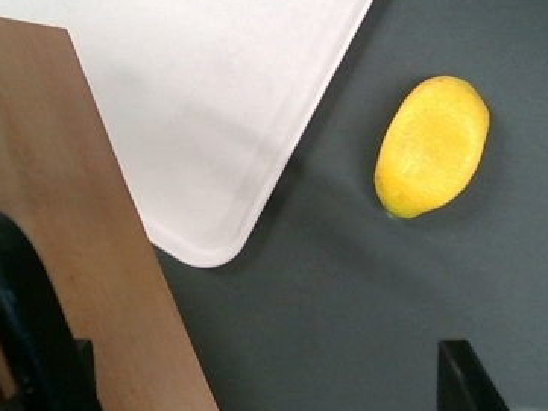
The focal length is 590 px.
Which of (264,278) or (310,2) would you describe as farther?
(264,278)

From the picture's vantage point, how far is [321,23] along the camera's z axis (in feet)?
1.166

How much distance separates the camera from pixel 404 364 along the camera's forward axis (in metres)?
0.385

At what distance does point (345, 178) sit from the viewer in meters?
0.372

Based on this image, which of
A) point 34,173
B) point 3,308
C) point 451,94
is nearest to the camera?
point 3,308

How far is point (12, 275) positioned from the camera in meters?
0.120

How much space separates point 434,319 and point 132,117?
241 mm

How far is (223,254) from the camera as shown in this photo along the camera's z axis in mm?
398

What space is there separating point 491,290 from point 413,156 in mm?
107

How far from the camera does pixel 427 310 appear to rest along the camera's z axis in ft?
1.227

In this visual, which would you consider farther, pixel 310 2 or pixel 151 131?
pixel 151 131

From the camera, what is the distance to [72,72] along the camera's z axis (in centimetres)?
22.0

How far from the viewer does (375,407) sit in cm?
39.6

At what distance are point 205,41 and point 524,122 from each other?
20.6cm

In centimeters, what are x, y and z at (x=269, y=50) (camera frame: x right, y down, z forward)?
(-0.3, -9.9, 36.8)

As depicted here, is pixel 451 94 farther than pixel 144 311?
Yes

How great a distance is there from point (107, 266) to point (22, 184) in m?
0.039

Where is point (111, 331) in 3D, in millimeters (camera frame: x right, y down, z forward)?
(-51, 39, 190)

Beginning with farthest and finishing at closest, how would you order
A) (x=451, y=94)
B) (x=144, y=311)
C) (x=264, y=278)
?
1. (x=264, y=278)
2. (x=451, y=94)
3. (x=144, y=311)

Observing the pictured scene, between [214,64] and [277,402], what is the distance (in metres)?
0.235

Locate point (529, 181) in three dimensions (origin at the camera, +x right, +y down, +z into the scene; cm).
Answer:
(15.2, -1.4, 34.2)

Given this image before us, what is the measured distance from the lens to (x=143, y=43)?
391 millimetres

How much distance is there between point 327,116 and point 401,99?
0.048 m
